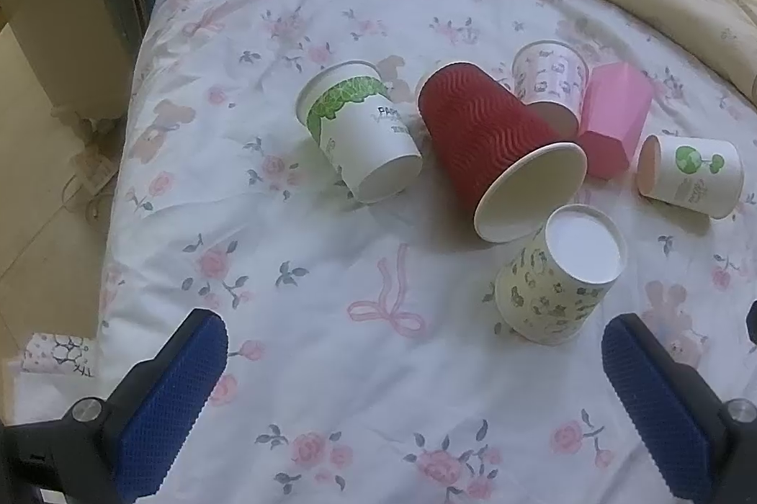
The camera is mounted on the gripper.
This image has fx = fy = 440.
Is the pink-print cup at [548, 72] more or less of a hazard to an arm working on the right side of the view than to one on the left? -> More.
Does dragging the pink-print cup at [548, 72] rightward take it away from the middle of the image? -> Yes.
